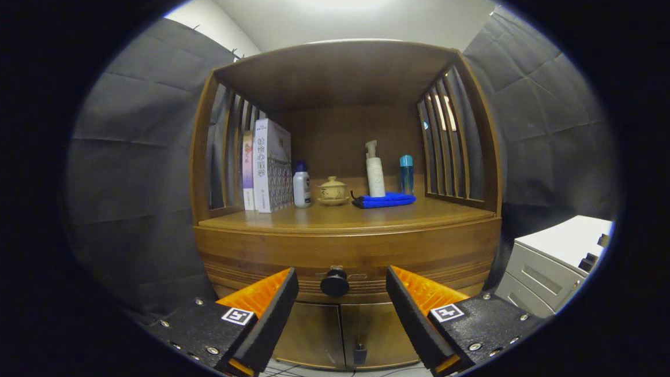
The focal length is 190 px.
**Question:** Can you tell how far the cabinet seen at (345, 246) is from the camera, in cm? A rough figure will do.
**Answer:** 24cm

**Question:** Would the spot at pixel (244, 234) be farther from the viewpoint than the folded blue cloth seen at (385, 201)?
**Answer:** No

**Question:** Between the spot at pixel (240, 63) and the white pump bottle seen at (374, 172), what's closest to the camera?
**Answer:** The spot at pixel (240, 63)

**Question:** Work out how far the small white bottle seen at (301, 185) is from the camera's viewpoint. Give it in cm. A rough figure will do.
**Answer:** 46cm

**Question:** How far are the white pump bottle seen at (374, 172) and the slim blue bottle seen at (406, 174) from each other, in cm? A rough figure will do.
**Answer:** 9cm

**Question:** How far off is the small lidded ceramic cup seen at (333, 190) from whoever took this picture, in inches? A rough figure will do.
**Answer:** 19in

